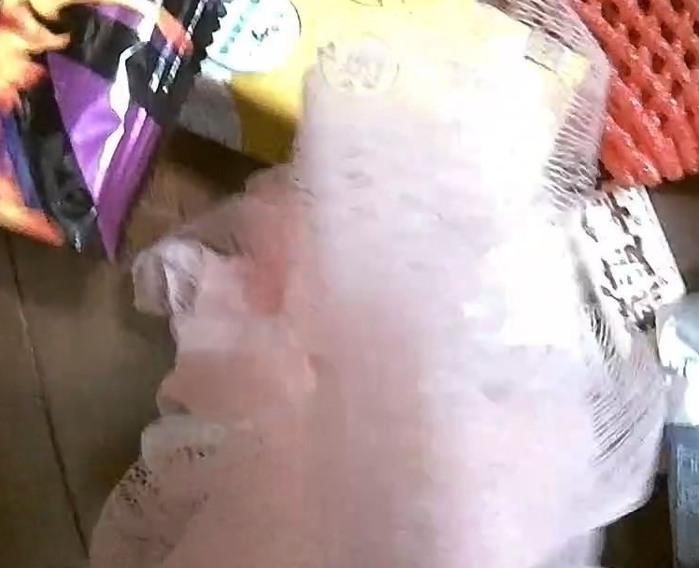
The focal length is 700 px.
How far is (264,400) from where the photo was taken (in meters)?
0.10

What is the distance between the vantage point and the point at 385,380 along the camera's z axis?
0.09 meters

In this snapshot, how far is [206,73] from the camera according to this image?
126 millimetres

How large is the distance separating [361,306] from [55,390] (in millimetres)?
91

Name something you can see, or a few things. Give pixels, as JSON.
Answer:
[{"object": "pink foam net", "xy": [368, 422]}]

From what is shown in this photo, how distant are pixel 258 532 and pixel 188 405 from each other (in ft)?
0.08

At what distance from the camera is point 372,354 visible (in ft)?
0.30

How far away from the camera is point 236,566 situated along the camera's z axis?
89 millimetres

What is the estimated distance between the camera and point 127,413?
0.499 feet

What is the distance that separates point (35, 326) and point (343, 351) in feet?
0.30

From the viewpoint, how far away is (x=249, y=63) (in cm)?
12.5

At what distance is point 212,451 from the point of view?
98mm

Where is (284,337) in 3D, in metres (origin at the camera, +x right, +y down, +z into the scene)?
(-0.009, 0.007, 0.097)

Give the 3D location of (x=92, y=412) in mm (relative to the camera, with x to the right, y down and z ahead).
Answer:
(-58, 28, 150)

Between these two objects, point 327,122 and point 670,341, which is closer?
point 327,122
